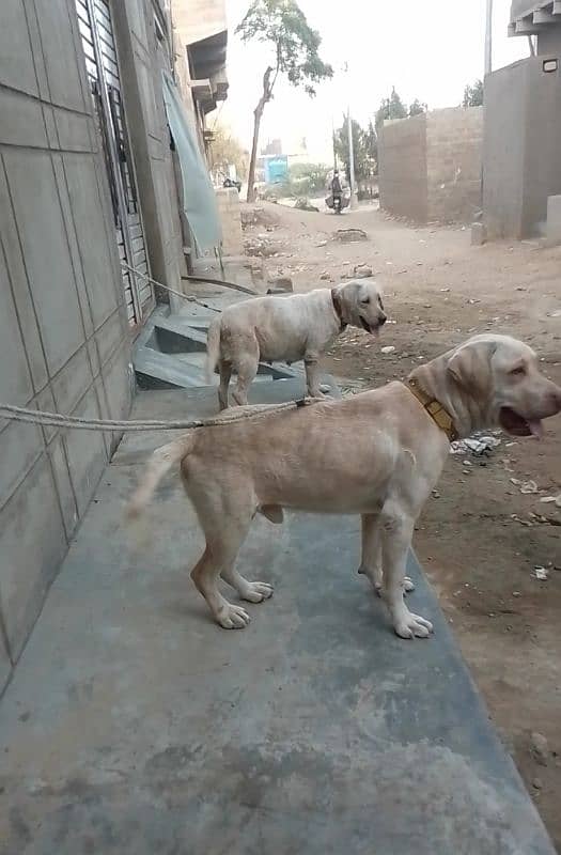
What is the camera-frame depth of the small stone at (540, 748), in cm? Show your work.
Opposite edges: (535, 731), (544, 765)
True span across the view ~ 13.4 cm
Span in the image = sqrt((544 - 535)**2 + (765 - 731)**2) = 35 px
Focal length ~ 670 px
Depth = focal length * true span / span in the image = 670 * 13.4 / 35 = 256.5 cm
